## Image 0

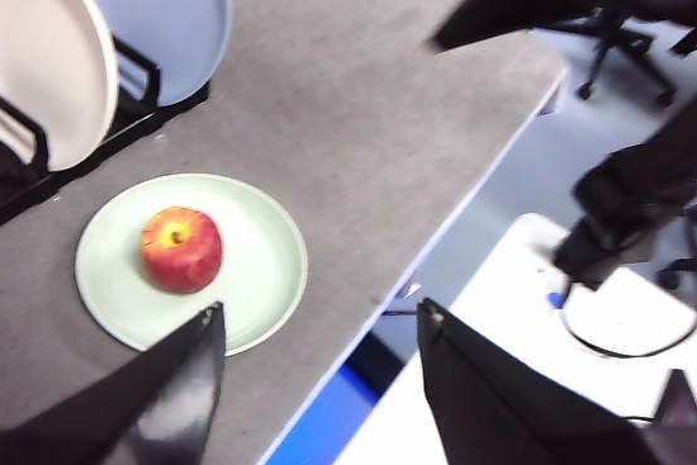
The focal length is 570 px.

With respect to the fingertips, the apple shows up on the left side of the frame.
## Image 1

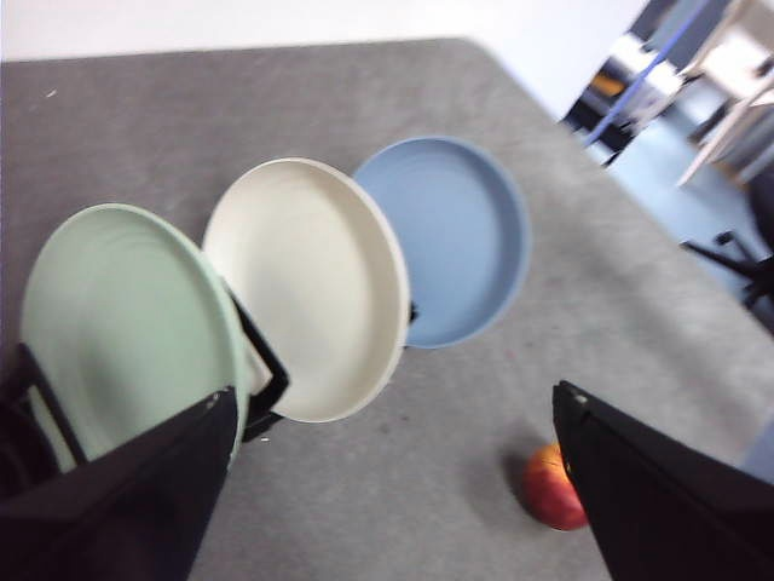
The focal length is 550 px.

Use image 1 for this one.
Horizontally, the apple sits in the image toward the right.
